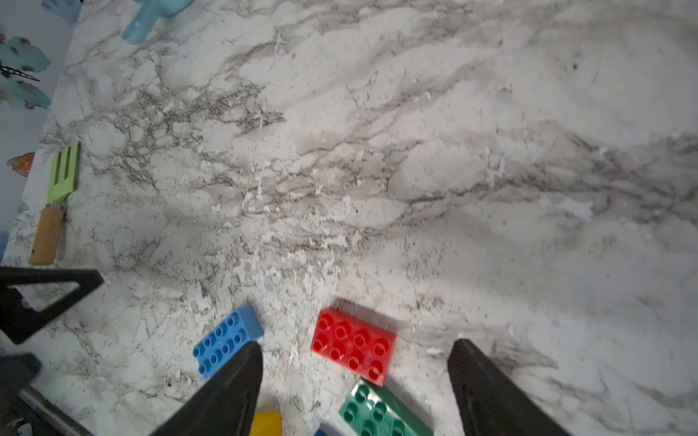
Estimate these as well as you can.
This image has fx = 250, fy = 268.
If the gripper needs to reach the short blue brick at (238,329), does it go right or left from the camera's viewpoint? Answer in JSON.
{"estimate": "left"}
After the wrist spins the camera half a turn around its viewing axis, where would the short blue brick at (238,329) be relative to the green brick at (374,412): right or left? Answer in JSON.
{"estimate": "right"}
